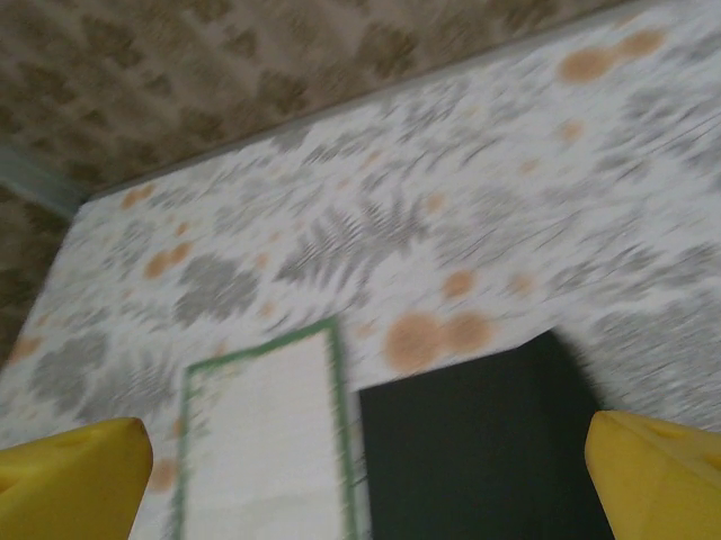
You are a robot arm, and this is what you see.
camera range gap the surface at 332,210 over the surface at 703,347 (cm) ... 19.1
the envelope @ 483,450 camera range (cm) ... 26.7
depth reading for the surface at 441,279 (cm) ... 33.6
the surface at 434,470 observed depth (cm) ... 27.5
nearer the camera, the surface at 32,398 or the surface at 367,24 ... surface at 367,24
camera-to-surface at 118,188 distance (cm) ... 71.7
